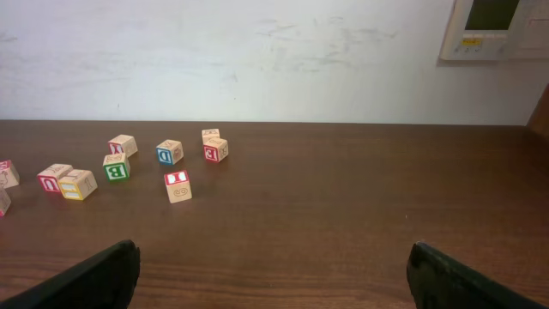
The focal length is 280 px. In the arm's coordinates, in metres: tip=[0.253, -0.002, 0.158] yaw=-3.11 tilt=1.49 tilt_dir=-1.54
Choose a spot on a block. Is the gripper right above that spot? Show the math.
Block: pixel (56, 172)
Spot straight below the gripper: below the picture
Offset right in the picture ~ -0.310 m
Offset up in the picture ~ 0.264 m
Picture right, in the arm's axes = (cos(yaw), sin(yaw)) = (cos(-3.11), sin(-3.11)) = (-1.000, -0.032)
Picture up, in the arm's axes = (-sin(yaw), cos(yaw)) = (0.032, -1.000)
Move = offset right * picture right + offset up * picture up = -0.310 * (-1.000, -0.032) + 0.264 * (0.032, -1.000) = (0.318, -0.254) m
Goal = tip + move = (0.253, -0.002) + (0.318, -0.254) = (0.571, -0.256) m
Length of the move = sqrt(0.318**2 + (-0.254)**2) = 0.407 m
Lined up (within 0.02 m)? 0.407 >= 0.02, so no
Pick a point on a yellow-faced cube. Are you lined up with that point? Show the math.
Yellow-faced cube: pixel (210, 133)
Spot straight below the gripper: below the picture
Offset right in the picture ~ -0.114 m
Offset up in the picture ~ 0.393 m
Picture right, in the arm's axes = (cos(yaw), sin(yaw)) = (cos(-3.11), sin(-3.11)) = (-1.000, -0.032)
Picture up, in the arm's axes = (-sin(yaw), cos(yaw)) = (0.032, -1.000)
Move = offset right * picture right + offset up * picture up = -0.114 * (-1.000, -0.032) + 0.393 * (0.032, -1.000) = (0.127, -0.389) m
Goal = tip + move = (0.253, -0.002) + (0.127, -0.389) = (0.380, -0.391) m
Length of the move = sqrt(0.127**2 + (-0.389)**2) = 0.409 m
Lined up (within 0.02 m)? 0.409 >= 0.02, so no
